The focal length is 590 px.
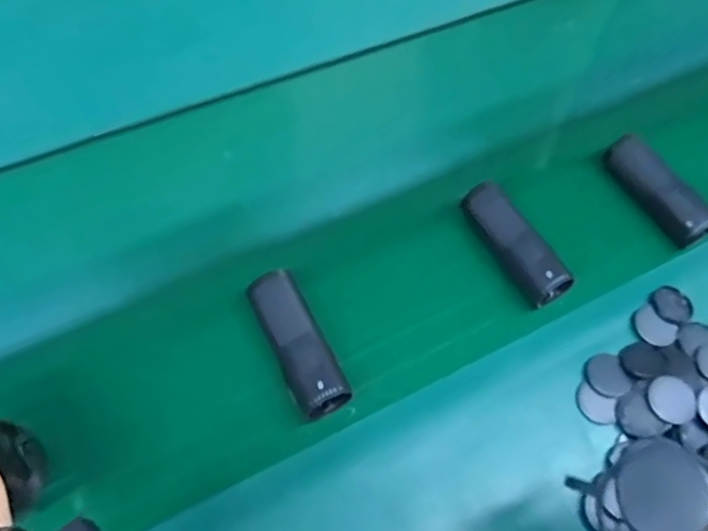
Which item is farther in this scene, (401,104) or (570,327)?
(401,104)

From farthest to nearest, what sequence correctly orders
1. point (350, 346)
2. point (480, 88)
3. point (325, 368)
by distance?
point (480, 88) > point (350, 346) > point (325, 368)

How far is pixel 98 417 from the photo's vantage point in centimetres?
62.1

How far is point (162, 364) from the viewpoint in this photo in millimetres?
645

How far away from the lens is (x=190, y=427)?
64.4 centimetres

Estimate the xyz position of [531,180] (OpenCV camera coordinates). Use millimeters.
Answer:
(455, -218, 1476)

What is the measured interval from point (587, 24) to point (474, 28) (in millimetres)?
290

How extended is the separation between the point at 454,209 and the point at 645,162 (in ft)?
0.868

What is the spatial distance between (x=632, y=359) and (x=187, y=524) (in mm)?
508

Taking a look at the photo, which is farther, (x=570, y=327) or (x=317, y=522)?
(x=570, y=327)

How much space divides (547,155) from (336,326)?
98.9 cm

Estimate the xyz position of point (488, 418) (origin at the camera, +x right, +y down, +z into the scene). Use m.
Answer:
(0.152, 0.174, 0.658)

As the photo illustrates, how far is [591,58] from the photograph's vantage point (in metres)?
1.404

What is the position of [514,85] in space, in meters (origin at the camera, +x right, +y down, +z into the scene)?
(0.428, -0.481, 1.539)

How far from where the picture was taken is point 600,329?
69.1 cm

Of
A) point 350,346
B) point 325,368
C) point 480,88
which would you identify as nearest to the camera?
point 325,368

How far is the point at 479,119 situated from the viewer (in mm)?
1629

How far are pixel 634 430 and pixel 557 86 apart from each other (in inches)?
43.65

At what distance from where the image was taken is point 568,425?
2.076ft

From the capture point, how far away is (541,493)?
2.062 ft

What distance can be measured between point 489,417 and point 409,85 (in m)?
1.196

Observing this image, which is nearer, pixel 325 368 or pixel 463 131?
pixel 325 368

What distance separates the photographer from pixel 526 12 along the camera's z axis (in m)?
1.420
